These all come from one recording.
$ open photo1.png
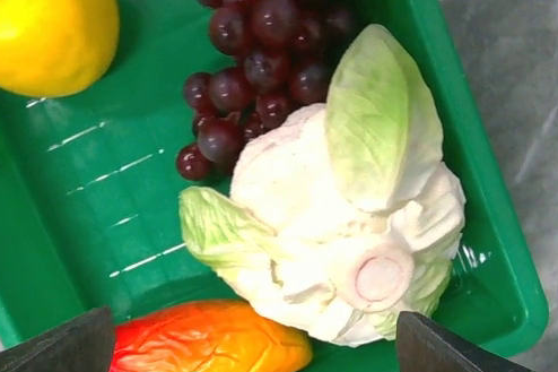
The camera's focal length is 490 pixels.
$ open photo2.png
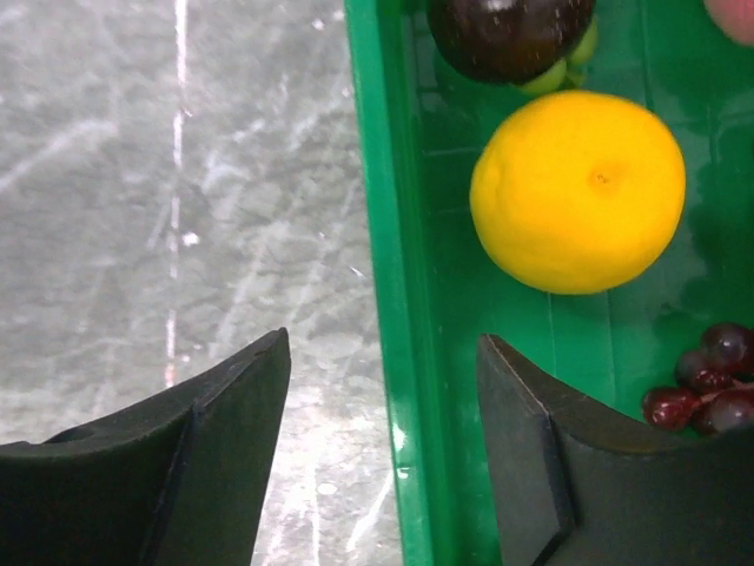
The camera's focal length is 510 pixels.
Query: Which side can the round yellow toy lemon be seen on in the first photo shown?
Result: left
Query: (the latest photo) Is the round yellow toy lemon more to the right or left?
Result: right
